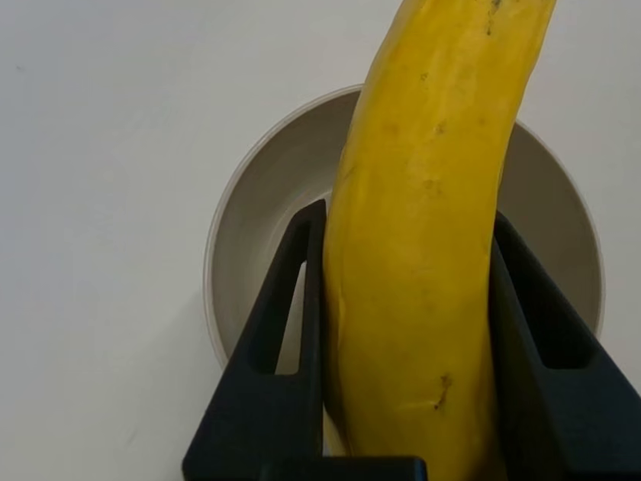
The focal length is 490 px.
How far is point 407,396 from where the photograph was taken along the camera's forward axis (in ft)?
0.263

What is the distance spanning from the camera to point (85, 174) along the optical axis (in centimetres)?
19.8

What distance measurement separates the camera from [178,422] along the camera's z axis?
0.193m

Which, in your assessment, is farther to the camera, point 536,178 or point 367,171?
point 536,178

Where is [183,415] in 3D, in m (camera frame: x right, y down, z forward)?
(-0.052, 0.067, 0.193)

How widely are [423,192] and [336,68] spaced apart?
14.4 cm

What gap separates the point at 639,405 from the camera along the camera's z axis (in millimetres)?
67

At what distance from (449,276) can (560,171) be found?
0.270ft

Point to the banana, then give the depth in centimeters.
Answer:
(422, 227), 8.0 centimeters

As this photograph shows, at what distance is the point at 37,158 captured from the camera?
0.650 feet

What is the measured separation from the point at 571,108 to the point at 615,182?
0.039m

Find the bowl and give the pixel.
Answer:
[266, 188]

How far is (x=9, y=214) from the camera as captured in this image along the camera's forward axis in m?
0.196

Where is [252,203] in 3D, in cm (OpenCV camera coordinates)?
(-2.2, -1.2, 16.4)

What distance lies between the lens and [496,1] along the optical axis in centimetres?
8.0

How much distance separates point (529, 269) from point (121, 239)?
0.515 feet

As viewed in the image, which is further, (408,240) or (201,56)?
(201,56)

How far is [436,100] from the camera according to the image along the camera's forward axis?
0.261ft

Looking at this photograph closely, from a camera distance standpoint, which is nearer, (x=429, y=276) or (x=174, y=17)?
(x=429, y=276)
